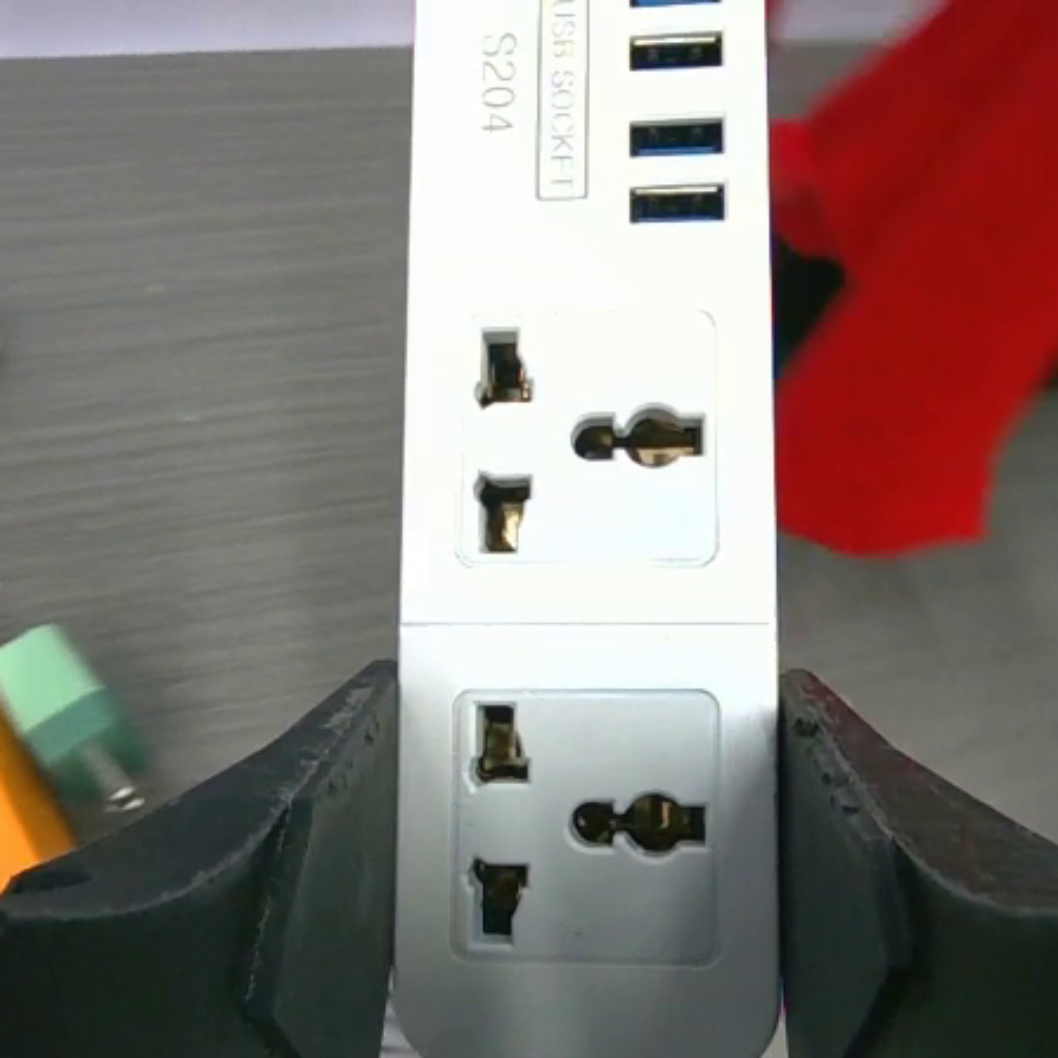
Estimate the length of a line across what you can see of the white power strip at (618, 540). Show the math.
Actual size ≈ 4.8 cm
Edges: (403, 540), (775, 540)
Size in the image = 775 - 403 = 372 px
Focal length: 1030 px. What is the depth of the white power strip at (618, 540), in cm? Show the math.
Distance from the camera = focal length × actual size / size in the image = 1030 × 4.8 / 372 = 13.3 cm
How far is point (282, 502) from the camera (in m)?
0.406
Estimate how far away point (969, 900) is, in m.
0.066
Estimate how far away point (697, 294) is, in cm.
13.4
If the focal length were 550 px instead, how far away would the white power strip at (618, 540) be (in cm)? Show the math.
Distance from the camera = focal length × actual size / size in the image = 550 × 4.8 / 372 = 7.1 cm
